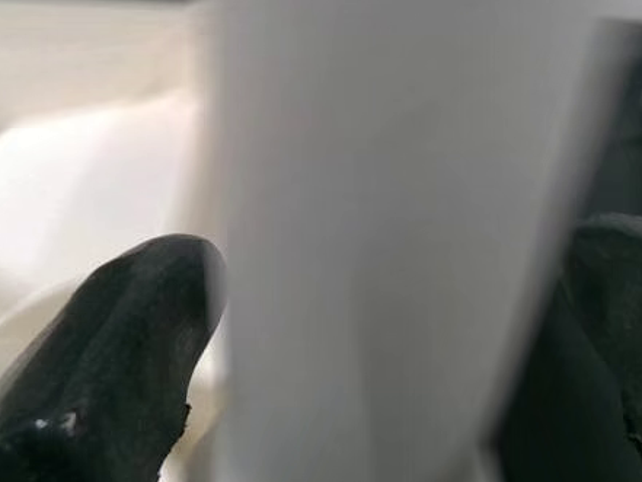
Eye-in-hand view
What is the distance between the camera and the point at [8, 182], in centimetres? Return JSON.

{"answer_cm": 23.7}

I need the actual distance from the point at [591, 278] to the point at [76, 334], not the on-screen one. (Unit: centimetres) Return JSON.

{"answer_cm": 6.9}

If you measured straight from the point at [631, 257] to the point at [136, 274] with a ruler, what would you get, in centimetres? Return JSON.

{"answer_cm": 6.6}

Need depth of the point at [591, 278] from the camera. (Unit: centimetres) Return JSON.

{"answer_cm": 8.5}

Along the viewing direction, how far away is the point at [374, 472], in centimetres? Return JSON.

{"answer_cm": 9.1}

